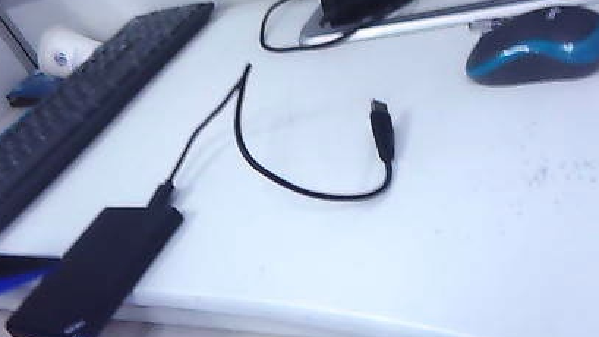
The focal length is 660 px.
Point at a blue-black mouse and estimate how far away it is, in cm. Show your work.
Pixel: (551, 43)
Endpoints: (536, 10), (543, 79)
Span in the image = sqrt((543 - 536)**2 + (79 - 10)**2) = 69 px
Actual span ~ 4.9 cm
Distance from the camera = focal length * actual span / span in the image = 660 * 4.9 / 69 = 46.9 cm
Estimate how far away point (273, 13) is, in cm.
74.9
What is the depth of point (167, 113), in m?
0.655
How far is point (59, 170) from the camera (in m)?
0.641
